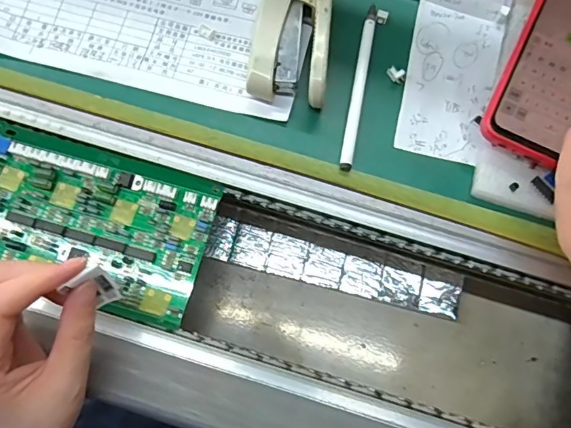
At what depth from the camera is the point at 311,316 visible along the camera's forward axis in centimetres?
41.1

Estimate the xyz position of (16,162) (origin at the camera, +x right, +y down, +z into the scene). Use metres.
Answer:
(-0.180, -0.034, 0.322)

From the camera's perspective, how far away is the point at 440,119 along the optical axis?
0.335 m

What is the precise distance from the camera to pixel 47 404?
0.777 feet

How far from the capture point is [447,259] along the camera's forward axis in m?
0.326

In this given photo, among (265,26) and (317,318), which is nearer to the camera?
(265,26)

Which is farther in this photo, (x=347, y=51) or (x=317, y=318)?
(x=317, y=318)

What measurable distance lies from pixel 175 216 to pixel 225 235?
0.329 feet

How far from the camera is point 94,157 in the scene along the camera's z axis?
0.325 meters

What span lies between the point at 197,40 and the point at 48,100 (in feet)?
0.357

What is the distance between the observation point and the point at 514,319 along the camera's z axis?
0.415m

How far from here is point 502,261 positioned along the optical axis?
1.047 feet

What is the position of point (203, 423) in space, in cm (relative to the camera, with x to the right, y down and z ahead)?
(-4.8, 12.1, 28.3)

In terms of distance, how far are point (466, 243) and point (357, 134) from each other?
0.327ft

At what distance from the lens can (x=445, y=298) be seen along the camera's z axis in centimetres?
40.7

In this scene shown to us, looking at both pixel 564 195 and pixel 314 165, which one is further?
pixel 314 165

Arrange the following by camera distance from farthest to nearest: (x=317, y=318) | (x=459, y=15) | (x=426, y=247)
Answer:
(x=317, y=318) → (x=459, y=15) → (x=426, y=247)

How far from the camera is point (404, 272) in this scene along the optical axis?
0.415 m

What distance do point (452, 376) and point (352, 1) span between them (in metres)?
0.305

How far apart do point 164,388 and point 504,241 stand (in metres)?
0.228

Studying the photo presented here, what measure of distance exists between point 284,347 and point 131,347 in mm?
151

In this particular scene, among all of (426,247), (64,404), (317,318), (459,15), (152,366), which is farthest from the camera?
(317,318)

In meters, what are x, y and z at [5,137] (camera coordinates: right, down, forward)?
(-0.188, -0.051, 0.323)
